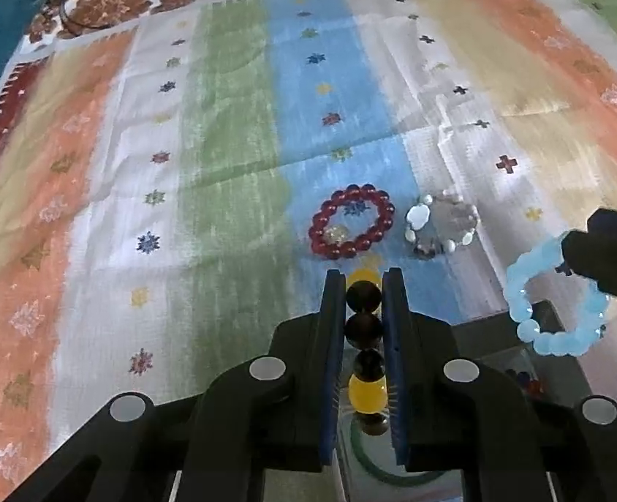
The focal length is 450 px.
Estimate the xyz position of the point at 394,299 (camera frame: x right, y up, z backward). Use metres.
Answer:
(0.020, -0.012, -0.106)

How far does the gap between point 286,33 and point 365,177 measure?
0.285 metres

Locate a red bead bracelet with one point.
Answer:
(351,222)

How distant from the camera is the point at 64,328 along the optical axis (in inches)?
13.60

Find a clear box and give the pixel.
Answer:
(523,363)

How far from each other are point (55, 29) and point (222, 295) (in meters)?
0.702

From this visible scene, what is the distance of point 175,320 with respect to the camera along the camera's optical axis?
338 millimetres

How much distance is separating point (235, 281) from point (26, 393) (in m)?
0.213

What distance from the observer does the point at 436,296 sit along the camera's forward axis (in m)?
0.322

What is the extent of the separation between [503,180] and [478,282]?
104mm

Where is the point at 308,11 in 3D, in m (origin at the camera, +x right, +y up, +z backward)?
(-0.006, 0.339, -0.577)

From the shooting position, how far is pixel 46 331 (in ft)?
1.136

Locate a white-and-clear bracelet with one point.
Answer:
(443, 225)

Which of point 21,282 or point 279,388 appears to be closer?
point 279,388

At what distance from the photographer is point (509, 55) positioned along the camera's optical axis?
46.0 cm

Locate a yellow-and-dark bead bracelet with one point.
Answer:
[364,330]

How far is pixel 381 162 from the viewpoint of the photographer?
0.400 meters

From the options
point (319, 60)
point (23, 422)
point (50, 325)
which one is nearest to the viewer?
point (23, 422)

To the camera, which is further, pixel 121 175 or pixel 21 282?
pixel 121 175

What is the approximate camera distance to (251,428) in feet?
0.231

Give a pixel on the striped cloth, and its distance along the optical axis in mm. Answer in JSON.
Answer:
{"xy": [238, 132], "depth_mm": 457}

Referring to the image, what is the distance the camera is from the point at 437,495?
0.239m
